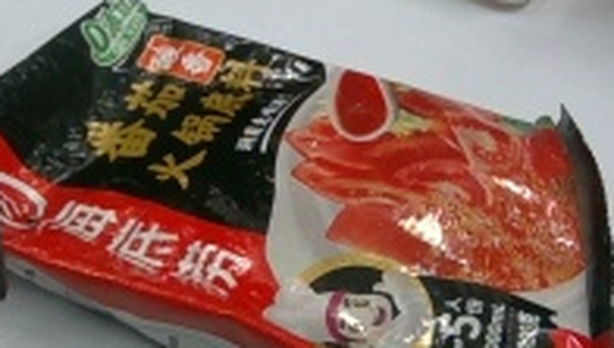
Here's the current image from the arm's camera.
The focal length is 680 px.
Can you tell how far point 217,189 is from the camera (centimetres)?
About 20.9 cm
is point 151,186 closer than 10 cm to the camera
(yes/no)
No
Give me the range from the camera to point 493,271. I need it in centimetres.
About 17.9 cm
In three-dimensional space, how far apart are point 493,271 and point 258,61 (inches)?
About 5.1 in
